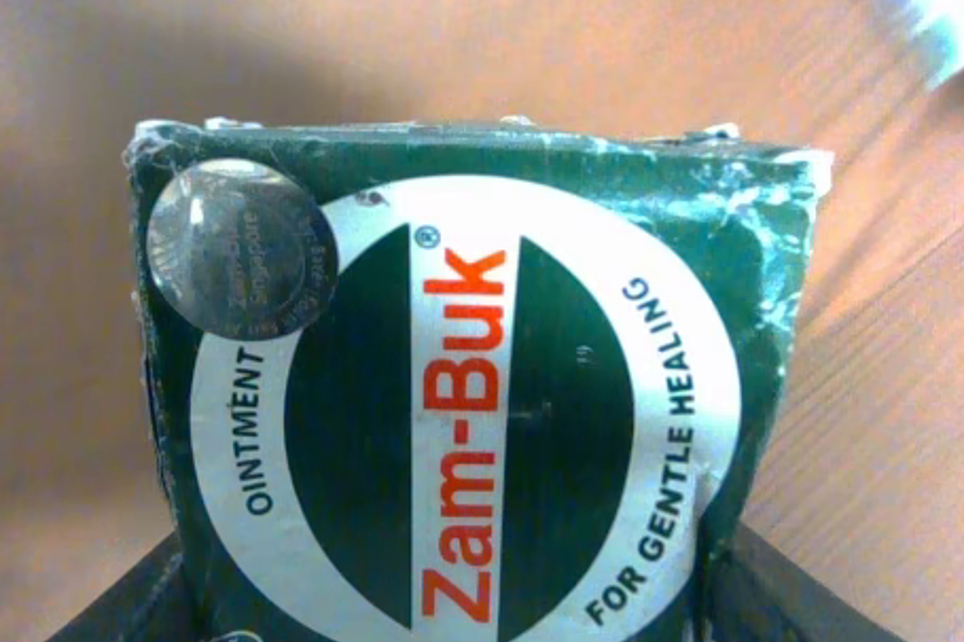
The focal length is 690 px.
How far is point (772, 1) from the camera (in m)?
0.32
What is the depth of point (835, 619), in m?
0.07
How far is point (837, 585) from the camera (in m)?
0.23
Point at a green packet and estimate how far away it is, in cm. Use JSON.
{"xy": [467, 310], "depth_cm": 6.9}
